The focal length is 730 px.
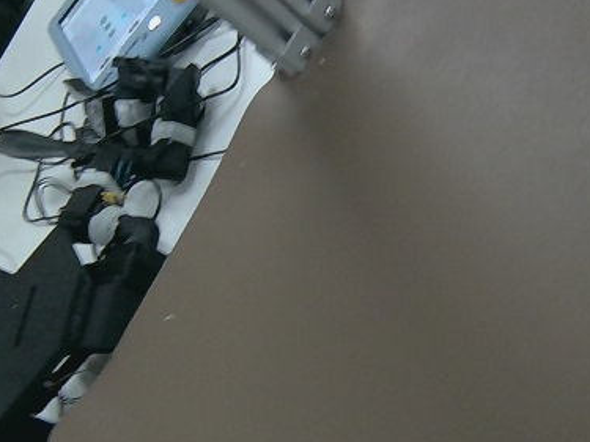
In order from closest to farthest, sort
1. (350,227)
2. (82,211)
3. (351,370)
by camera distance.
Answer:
(351,370) → (350,227) → (82,211)

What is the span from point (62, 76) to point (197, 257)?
1.791 feet

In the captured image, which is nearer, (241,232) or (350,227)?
(350,227)

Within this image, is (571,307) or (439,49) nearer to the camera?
(571,307)

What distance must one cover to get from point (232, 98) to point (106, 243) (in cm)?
19.3

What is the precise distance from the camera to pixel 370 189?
17.83 inches

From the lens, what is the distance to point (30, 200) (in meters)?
0.927

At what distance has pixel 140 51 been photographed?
825 millimetres

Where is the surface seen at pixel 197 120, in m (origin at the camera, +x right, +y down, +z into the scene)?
(-0.096, -0.100, 0.759)

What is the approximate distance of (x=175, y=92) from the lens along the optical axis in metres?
0.742

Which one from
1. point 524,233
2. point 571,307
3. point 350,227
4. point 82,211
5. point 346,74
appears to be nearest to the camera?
point 571,307

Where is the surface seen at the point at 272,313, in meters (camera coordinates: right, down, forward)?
(-0.014, 0.059, 0.468)

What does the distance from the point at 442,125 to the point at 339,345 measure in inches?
5.71

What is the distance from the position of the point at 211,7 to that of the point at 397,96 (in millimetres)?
129

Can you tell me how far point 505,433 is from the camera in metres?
0.342

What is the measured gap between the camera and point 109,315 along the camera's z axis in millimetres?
562

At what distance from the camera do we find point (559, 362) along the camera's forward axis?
1.109 ft

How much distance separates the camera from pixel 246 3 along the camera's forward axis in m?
0.485

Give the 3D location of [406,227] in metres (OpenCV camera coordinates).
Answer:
(0.065, 0.004, 0.425)

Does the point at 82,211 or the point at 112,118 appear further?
the point at 112,118

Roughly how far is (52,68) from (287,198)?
2.030 ft

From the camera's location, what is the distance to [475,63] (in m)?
0.437

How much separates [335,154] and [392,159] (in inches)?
1.81
